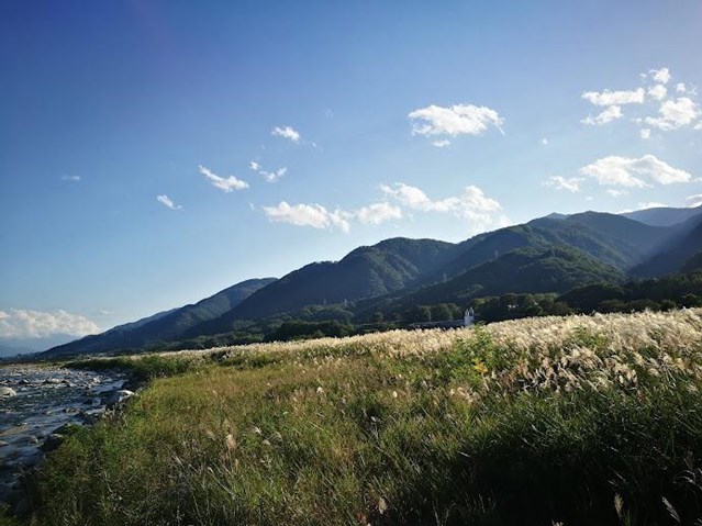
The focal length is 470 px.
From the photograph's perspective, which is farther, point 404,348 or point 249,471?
point 404,348

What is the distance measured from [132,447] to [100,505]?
7.44ft

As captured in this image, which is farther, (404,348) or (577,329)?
(404,348)

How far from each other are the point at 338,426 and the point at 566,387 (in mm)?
2934

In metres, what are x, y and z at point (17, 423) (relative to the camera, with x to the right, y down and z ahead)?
(-9.19, 4.43, 13.04)

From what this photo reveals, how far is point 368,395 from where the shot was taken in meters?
7.75

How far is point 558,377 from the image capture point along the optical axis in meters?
6.15

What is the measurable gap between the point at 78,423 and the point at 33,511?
6951 millimetres

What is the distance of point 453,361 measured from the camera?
9527mm

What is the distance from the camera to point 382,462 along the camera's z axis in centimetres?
456

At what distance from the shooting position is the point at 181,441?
679 centimetres

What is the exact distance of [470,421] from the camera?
5.28 meters

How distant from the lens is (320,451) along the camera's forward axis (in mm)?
5307

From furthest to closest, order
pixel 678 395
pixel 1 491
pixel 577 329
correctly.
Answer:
1. pixel 577 329
2. pixel 1 491
3. pixel 678 395

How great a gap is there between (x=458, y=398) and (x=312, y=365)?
31.5 ft

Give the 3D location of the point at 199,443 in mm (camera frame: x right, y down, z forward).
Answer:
(-2147, 2559, 6707)

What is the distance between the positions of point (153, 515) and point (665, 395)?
4755 millimetres

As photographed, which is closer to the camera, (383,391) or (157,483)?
(157,483)

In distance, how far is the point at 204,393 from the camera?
40.0ft

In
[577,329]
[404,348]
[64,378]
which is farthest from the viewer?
[64,378]

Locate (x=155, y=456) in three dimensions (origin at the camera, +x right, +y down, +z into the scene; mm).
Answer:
(-2773, 2749, 6715)

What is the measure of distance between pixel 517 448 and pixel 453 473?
1.96 ft

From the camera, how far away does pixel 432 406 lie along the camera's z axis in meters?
6.27
